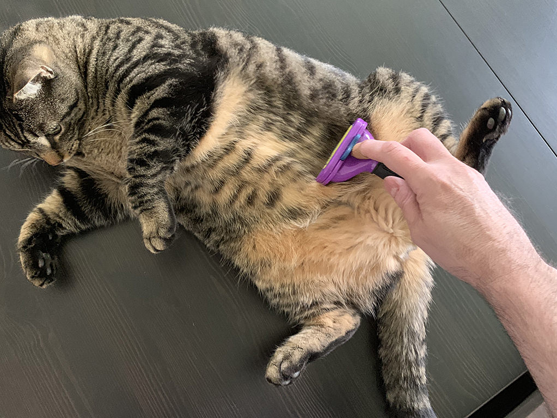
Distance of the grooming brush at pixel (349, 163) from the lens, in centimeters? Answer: Roughly 50 cm from the viewpoint.
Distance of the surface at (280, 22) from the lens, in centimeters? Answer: Roughly 66 cm from the viewpoint.
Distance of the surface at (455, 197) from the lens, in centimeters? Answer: Roughly 40 cm from the viewpoint.
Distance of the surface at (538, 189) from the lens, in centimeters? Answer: Roughly 62 cm from the viewpoint.
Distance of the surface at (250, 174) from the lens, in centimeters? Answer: Roughly 54 cm from the viewpoint.
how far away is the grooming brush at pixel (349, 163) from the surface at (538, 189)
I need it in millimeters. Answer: approx 290 mm
